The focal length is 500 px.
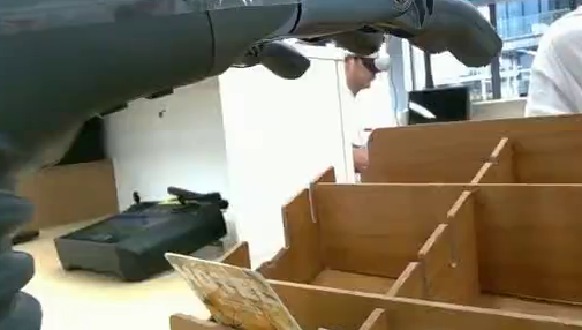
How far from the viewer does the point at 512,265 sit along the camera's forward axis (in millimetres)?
210

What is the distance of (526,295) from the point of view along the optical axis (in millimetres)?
209

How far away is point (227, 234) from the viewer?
61.7 centimetres

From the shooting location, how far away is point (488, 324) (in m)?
0.140

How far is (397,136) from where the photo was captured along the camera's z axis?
0.299 meters

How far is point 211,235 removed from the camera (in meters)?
0.609

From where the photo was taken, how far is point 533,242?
203 millimetres

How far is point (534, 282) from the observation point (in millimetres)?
205

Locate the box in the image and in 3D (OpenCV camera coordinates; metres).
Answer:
(567,238), at (0.115, 0.031, 0.194)
